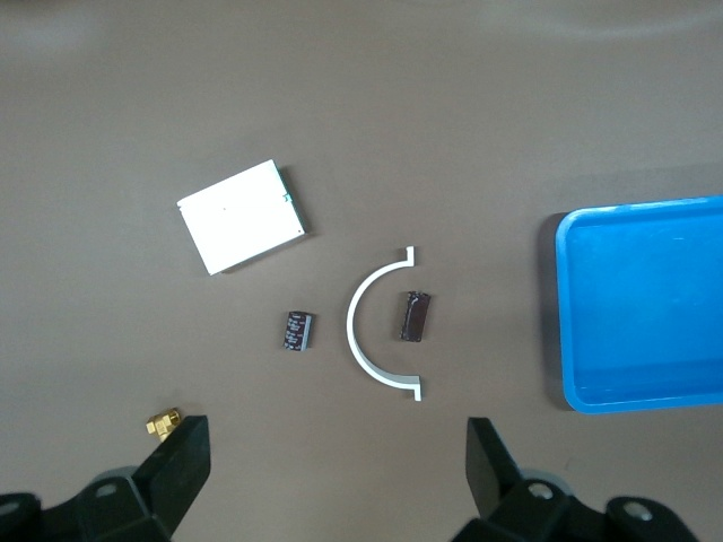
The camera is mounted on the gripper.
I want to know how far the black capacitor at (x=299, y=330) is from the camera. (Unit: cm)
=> 55.7 cm
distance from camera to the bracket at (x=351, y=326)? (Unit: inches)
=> 22.0 in
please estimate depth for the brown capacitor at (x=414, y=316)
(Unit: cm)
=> 55.6 cm
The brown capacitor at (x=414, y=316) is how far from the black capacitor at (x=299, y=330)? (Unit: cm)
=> 14.6 cm
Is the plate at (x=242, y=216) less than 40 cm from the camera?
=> no
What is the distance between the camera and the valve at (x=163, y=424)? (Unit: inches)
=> 22.7 in
